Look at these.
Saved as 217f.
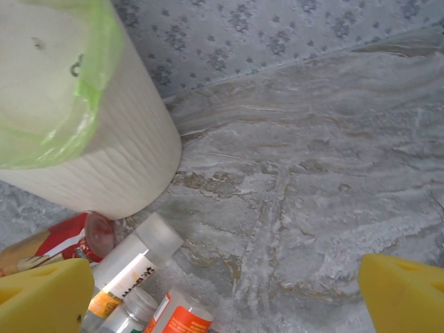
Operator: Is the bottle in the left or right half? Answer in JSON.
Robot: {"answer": "left"}
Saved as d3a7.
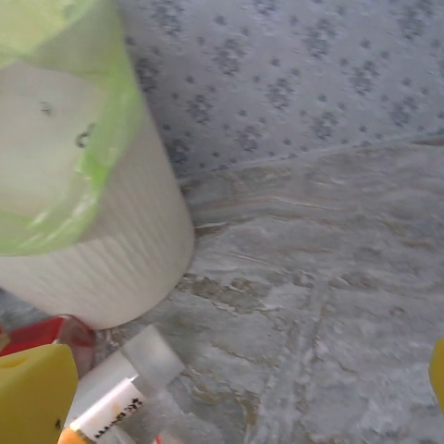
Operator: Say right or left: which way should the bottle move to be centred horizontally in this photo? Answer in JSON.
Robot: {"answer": "right"}
